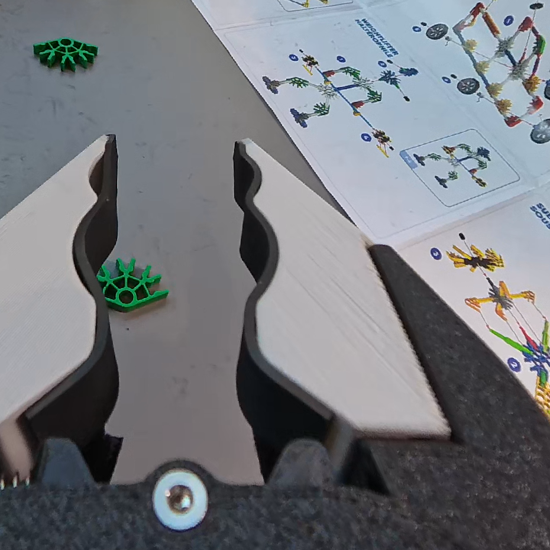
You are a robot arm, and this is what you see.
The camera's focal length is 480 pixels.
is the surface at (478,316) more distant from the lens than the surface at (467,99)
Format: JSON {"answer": false}
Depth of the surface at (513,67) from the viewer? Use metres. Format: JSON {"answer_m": 0.361}
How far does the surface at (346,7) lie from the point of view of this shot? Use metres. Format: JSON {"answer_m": 0.373}
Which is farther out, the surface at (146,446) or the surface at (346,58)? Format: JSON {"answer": "surface at (346,58)"}
